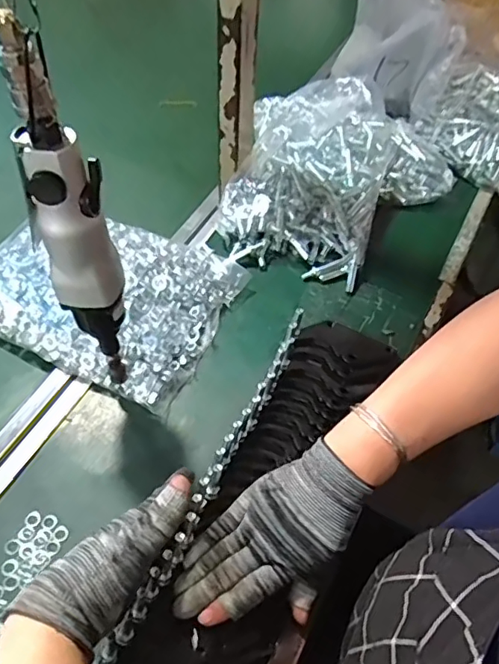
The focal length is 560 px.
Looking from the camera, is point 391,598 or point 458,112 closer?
point 391,598

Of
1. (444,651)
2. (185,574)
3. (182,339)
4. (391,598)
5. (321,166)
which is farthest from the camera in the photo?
(321,166)

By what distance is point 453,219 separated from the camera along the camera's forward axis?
752mm

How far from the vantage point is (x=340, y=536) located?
1.400 ft

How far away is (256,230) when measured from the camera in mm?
649

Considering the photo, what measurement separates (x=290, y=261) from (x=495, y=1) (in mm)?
466

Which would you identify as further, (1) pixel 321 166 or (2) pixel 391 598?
(1) pixel 321 166

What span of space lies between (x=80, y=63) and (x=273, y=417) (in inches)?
31.72

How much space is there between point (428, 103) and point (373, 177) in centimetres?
18.0

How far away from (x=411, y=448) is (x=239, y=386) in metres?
0.20

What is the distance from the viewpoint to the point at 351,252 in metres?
0.65

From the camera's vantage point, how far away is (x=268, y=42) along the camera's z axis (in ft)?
4.21

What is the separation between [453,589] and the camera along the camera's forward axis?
0.864ft

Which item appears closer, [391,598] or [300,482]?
[391,598]

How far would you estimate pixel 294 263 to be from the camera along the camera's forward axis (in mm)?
668

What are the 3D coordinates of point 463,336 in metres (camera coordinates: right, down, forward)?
(0.167, 0.004, 0.430)

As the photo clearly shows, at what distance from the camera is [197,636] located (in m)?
0.41

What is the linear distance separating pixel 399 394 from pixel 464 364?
0.179ft

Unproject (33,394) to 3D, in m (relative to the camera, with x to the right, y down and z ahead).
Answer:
(-0.210, 0.061, 0.544)

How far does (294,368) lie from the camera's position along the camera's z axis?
0.56m

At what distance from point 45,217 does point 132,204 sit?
15.00 inches

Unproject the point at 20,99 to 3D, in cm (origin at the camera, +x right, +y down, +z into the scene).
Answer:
(-13.3, -13.5, 33.3)

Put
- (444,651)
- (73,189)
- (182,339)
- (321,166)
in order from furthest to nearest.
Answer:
(321,166)
(182,339)
(73,189)
(444,651)
